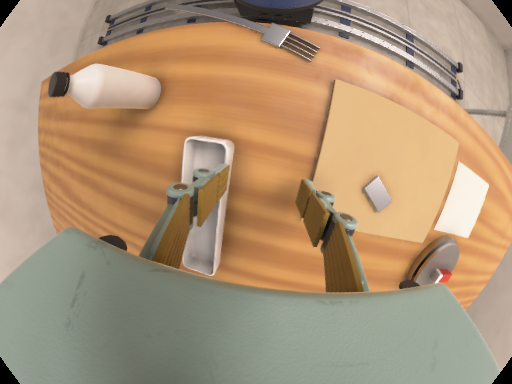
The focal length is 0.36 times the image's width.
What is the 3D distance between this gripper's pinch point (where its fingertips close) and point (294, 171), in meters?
0.07

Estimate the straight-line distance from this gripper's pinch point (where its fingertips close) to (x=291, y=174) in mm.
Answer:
63

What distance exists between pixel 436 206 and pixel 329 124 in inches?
9.88

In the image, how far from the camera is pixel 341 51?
175mm

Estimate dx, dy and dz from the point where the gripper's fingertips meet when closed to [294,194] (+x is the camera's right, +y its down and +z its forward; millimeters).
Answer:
(46, 5, 52)

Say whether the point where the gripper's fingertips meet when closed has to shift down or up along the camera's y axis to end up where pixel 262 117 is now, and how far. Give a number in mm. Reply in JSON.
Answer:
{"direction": "up", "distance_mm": 95}

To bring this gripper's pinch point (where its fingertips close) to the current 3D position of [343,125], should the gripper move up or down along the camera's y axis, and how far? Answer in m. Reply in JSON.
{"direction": "up", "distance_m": 0.083}

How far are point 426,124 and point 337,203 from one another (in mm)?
193

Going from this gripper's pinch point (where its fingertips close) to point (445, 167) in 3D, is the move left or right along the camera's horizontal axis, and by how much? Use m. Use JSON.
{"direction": "right", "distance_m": 0.309}

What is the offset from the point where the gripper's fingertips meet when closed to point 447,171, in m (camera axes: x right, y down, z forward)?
(0.318, -0.033, -0.012)

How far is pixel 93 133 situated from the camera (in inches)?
10.60

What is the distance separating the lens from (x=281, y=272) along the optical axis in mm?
302

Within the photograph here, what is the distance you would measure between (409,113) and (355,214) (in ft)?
0.56

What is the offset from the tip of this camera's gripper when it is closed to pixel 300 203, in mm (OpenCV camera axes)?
(42, 14, 1)

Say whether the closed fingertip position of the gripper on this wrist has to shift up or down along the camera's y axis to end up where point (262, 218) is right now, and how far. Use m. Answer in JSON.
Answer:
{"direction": "down", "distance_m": 0.041}

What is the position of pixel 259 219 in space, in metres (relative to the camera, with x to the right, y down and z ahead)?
(0.005, 0.041, 0.273)

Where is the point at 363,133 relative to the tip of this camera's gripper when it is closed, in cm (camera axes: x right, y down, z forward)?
(13.2, -7.5, 0.2)

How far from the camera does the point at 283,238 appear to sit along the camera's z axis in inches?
10.94

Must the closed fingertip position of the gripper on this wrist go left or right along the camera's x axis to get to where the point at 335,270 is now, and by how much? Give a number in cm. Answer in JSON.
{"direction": "right", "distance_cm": 3.9}

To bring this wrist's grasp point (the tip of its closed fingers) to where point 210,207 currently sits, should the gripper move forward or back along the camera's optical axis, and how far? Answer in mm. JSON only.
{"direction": "back", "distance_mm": 42}
